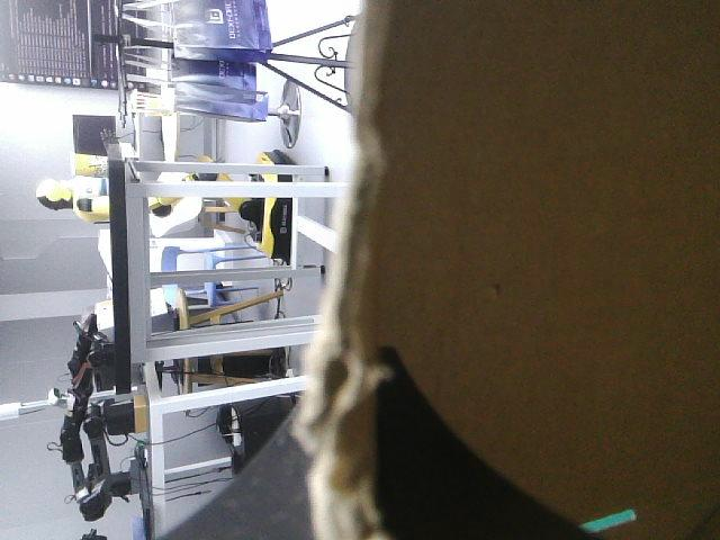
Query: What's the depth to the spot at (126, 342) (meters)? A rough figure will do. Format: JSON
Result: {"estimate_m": 1.87}
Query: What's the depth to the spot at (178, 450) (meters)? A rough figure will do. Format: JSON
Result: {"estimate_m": 2.57}
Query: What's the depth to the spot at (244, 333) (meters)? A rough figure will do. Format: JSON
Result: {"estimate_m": 2.36}
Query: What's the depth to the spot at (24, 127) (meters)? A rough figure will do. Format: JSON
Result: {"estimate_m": 4.65}
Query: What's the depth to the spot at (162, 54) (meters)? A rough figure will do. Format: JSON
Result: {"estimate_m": 2.33}
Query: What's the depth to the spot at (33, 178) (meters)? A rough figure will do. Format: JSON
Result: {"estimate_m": 4.68}
